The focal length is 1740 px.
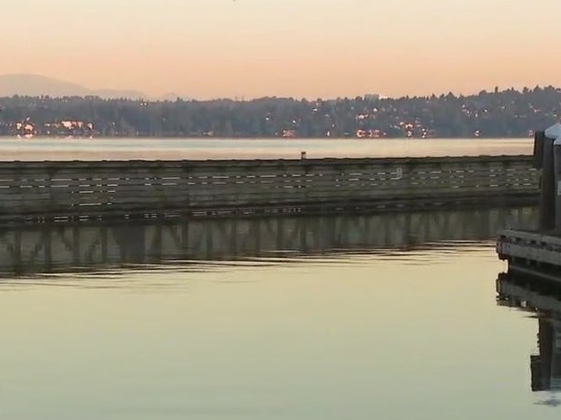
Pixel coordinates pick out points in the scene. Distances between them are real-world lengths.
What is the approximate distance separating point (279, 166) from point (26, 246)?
1396cm

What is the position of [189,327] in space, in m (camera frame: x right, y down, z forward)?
(-0.91, 1.18, 17.49)

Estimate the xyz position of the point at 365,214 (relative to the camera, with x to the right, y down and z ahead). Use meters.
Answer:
(2.02, 0.10, 41.43)

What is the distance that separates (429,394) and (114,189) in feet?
92.1

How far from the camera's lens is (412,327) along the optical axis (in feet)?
57.8

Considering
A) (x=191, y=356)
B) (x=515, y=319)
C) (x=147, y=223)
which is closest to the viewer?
(x=191, y=356)

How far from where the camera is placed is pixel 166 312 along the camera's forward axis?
62.0 feet

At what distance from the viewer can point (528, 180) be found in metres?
50.2

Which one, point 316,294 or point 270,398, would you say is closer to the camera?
point 270,398

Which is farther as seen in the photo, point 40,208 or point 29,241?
point 40,208

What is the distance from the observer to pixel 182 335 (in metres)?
16.8

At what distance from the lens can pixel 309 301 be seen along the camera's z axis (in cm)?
2012

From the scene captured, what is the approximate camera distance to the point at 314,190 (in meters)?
44.6

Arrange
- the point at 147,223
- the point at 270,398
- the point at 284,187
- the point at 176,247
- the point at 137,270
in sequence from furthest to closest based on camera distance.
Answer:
1. the point at 284,187
2. the point at 147,223
3. the point at 176,247
4. the point at 137,270
5. the point at 270,398

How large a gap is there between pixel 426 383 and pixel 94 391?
2.60 metres

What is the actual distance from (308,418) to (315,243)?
18.6 m

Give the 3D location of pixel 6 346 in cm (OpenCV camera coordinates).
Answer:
(-251, 125, 1608)

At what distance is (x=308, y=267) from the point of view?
83.1 ft

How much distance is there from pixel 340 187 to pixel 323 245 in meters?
15.0

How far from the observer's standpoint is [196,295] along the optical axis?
20947 mm

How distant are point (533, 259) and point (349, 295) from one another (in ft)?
13.3

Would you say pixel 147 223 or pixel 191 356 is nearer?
pixel 191 356

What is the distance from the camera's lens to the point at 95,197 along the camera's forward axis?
40.2 meters
